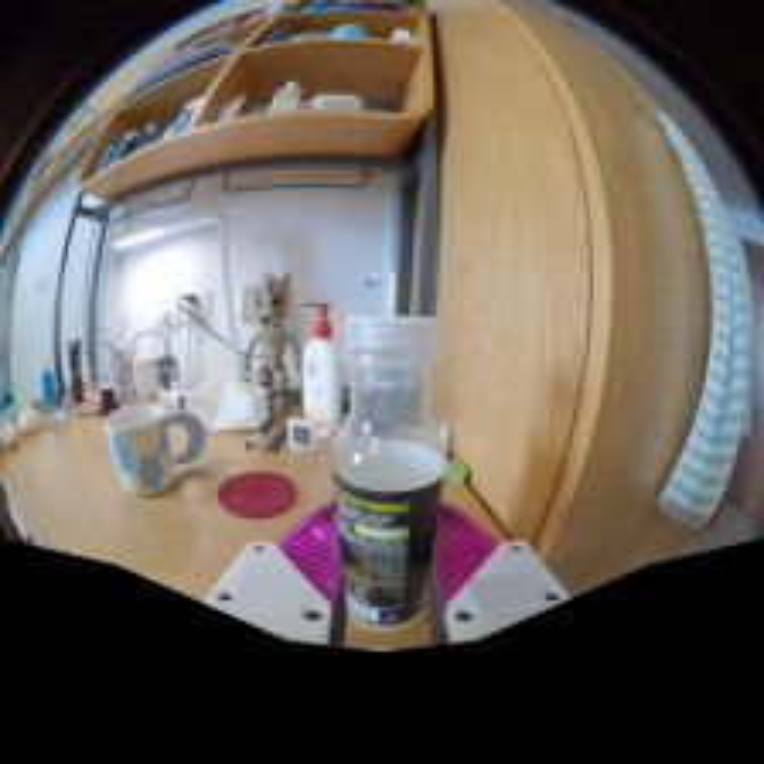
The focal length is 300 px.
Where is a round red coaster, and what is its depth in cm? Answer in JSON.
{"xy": [247, 496], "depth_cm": 27.5}
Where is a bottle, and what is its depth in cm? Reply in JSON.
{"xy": [387, 455], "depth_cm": 9.5}
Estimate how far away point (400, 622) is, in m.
0.11
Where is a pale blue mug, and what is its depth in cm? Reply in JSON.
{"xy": [138, 441], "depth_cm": 21.3}
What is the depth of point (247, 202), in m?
0.56
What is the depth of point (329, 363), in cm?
41.8
